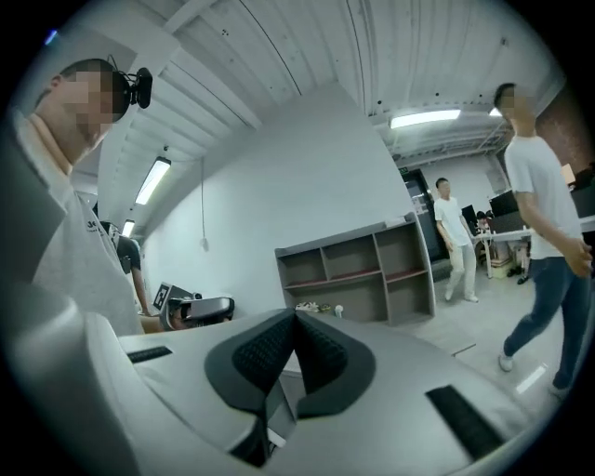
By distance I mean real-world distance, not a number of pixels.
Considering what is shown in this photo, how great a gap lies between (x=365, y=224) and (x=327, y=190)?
0.361 m

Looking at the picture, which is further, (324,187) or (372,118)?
(372,118)

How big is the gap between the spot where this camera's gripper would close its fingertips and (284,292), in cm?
84.4

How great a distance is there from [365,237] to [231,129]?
1.885 m

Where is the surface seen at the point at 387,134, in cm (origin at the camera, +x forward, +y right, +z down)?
(174.1, 146.5, -165.1)

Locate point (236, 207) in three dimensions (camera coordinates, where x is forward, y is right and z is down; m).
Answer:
(1.284, -0.584, -0.275)

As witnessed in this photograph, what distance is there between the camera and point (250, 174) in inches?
49.41

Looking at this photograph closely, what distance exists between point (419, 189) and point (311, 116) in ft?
11.419

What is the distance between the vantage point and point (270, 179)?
1163 millimetres

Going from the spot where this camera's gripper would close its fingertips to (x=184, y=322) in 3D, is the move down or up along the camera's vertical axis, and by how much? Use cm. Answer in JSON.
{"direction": "down", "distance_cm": 10.4}

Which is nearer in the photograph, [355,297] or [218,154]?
[355,297]

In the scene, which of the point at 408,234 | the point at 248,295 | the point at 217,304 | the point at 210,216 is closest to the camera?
the point at 217,304

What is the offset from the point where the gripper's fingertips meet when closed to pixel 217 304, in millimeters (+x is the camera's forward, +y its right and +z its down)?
(88, -121, 57)

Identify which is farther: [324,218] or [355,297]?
[324,218]

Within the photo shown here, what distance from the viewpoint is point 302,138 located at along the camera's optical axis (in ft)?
3.531

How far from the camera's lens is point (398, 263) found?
0.745 metres

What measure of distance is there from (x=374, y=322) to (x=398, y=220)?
2.094ft

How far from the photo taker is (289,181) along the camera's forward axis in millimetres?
1088

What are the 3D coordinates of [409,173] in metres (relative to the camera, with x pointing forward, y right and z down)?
(2.909, 2.954, -1.645)

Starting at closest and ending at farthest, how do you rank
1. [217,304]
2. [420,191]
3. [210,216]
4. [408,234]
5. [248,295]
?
[217,304]
[408,234]
[248,295]
[210,216]
[420,191]

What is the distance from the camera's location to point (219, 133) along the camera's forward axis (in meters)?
1.371

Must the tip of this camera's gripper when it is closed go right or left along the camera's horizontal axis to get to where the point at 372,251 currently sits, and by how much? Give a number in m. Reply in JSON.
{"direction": "right", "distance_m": 0.482}

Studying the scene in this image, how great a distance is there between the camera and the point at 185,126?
1.084m

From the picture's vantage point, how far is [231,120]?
1.261 metres

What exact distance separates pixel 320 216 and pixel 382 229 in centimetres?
42.5

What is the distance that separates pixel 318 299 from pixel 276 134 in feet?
4.928

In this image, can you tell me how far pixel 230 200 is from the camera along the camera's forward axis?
1.331 metres
